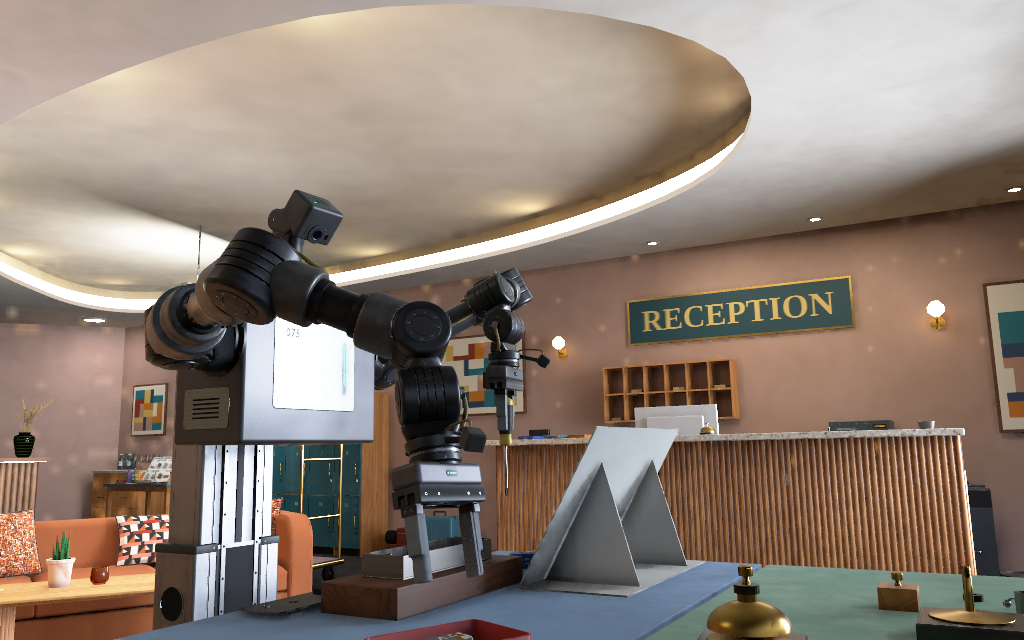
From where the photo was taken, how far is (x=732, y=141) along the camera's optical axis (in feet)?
17.857

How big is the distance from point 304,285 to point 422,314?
15.4 cm

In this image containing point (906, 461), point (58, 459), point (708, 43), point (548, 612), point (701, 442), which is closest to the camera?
point (548, 612)

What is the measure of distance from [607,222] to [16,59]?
4251 millimetres

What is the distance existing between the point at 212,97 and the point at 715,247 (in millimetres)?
4493

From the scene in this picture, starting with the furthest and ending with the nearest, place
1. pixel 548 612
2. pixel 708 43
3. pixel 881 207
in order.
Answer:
pixel 881 207, pixel 708 43, pixel 548 612

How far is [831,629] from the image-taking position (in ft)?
3.290

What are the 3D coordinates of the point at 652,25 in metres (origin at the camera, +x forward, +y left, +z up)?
(3.517, -0.618, 1.295)

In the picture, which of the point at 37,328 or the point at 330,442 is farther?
the point at 37,328

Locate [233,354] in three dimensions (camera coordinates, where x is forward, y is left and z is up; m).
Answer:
(1.382, 0.481, -0.060)

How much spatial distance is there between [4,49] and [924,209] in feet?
20.475

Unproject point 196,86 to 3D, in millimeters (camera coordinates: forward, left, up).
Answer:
(4674, 1844, 1365)

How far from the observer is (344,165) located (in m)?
6.004

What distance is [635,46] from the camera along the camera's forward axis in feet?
14.125

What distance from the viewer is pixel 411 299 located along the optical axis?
8982 millimetres

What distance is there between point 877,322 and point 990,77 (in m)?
2.840

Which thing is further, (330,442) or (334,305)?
(330,442)

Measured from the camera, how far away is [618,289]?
7.748 meters

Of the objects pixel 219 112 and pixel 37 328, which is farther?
pixel 37 328

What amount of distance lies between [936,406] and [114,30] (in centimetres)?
609.9

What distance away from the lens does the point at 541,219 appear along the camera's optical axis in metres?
7.406

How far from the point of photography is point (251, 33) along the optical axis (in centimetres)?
409.8

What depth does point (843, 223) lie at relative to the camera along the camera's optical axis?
6741mm
